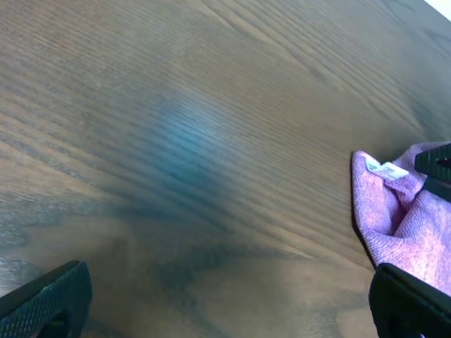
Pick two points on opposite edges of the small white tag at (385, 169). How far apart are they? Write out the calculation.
Actual size ≈ 3.6 cm
Edges: (366, 165), (406, 175)
Size in pixels = √((406 - 366)² + (175 - 165)²) = 41 px
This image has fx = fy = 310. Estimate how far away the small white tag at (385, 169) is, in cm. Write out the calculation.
Distance = focal length · actual size / size in pixels = 310 · 3.6 / 41 = 27.2 cm
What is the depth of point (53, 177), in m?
0.163
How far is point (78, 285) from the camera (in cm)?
8.9
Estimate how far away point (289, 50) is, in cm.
29.9
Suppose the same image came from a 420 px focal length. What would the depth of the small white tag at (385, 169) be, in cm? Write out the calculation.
Distance = focal length · actual size / size in pixels = 420 · 3.6 / 41 = 36.9 cm
